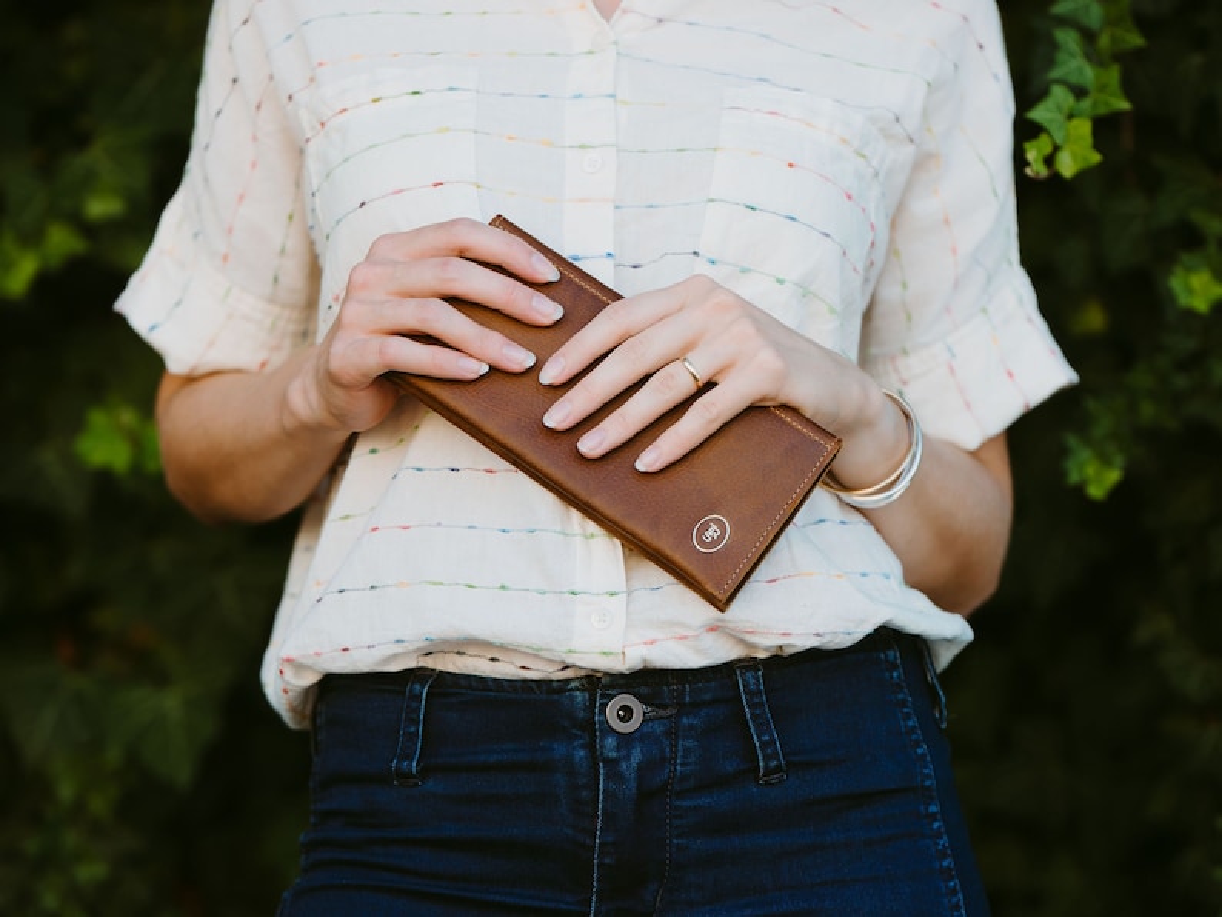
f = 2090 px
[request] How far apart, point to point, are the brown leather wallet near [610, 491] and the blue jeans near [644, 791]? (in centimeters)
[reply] 15 cm
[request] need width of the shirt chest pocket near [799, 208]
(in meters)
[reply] 0.13 m
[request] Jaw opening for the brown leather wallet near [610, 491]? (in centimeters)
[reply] 8 cm
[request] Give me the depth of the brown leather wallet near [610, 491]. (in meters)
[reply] 1.00 m
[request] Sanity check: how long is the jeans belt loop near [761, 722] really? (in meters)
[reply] 0.06 m
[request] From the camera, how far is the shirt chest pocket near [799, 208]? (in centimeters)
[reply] 108 cm
